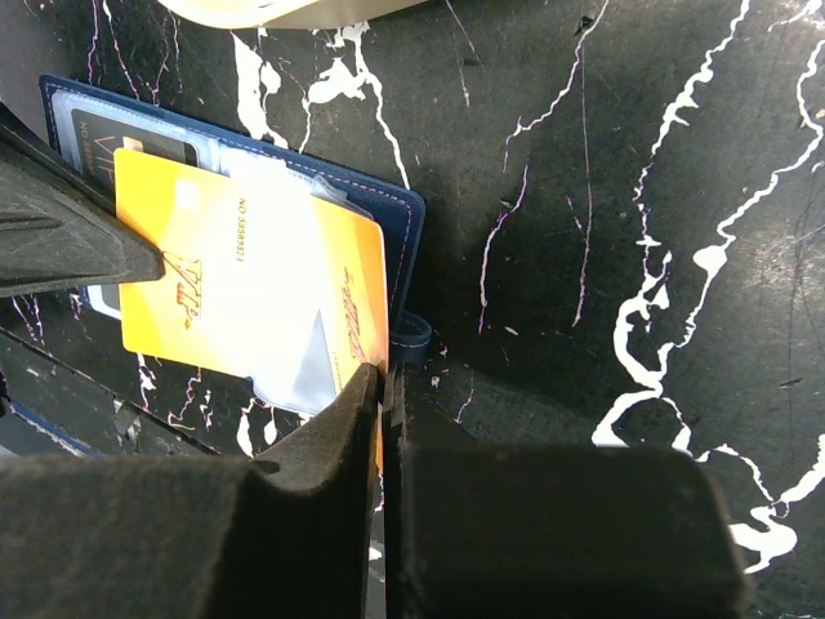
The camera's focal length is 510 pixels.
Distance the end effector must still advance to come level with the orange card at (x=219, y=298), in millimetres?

Approx. 47 millimetres.

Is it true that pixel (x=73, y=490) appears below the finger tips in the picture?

Yes.

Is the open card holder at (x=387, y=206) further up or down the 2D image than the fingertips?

The open card holder at (x=387, y=206) is further up in the 2D image.

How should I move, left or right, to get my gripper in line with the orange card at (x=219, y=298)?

Looks like left.

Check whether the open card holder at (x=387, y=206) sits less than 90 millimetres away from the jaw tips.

yes

